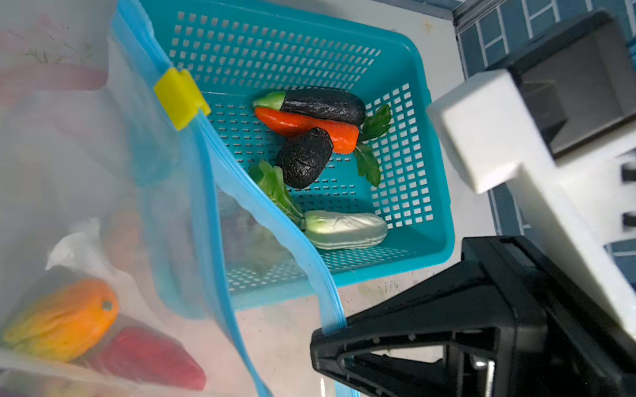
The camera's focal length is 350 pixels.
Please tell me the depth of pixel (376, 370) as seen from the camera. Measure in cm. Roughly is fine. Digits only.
16
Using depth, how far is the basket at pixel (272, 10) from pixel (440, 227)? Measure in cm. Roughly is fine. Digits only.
29
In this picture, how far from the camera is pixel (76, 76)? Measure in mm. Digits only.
333
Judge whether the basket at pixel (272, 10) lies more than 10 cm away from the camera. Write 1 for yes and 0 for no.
1
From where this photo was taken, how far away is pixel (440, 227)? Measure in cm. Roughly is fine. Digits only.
44
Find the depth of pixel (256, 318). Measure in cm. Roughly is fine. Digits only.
39
